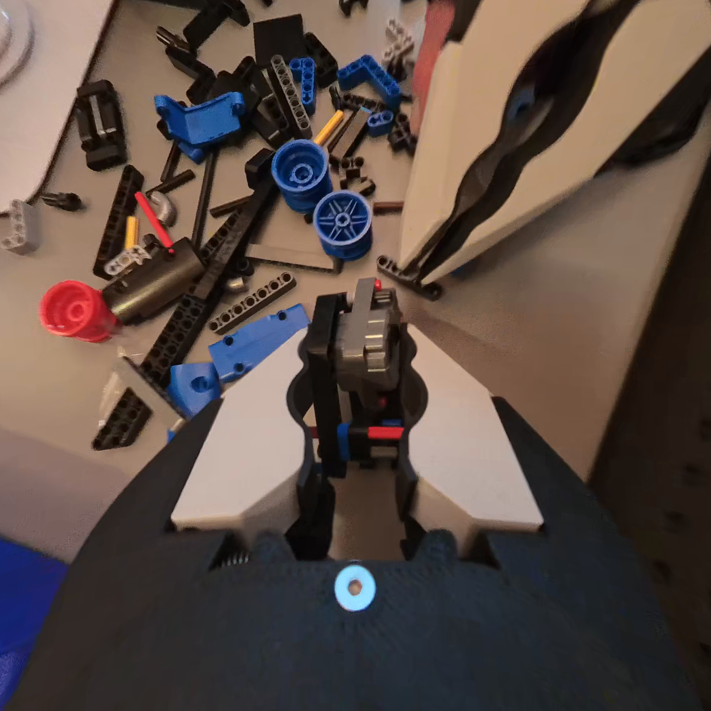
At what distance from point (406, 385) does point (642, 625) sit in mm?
70

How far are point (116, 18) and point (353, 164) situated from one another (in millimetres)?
208

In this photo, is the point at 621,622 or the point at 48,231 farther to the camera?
the point at 48,231

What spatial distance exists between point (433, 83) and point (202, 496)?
12.7 cm

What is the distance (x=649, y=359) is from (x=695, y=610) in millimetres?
105

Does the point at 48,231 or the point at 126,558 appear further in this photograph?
the point at 48,231

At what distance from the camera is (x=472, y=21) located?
3.40 inches

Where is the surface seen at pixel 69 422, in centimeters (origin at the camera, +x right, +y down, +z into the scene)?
(-16.2, 3.9, 18.4)

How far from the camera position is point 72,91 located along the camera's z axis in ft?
0.717

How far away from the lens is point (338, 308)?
0.138 m

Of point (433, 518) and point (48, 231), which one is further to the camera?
point (48, 231)

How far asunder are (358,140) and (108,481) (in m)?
0.240

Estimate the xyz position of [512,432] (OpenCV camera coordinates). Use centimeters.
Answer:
(4.0, 2.0, 8.0)

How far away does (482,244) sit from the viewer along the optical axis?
0.120m

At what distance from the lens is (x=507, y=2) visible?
0.085 meters

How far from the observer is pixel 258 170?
185 millimetres

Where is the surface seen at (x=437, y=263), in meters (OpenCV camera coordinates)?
(0.032, -0.035, 0.125)

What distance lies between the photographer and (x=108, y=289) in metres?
0.183

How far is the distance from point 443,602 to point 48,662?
2.21 inches

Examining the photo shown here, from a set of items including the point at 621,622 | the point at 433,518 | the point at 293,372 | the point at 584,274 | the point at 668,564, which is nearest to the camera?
the point at 621,622

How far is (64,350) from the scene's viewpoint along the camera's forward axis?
192 millimetres

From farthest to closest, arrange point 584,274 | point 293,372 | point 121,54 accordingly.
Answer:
point 121,54 → point 584,274 → point 293,372

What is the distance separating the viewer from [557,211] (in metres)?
0.180
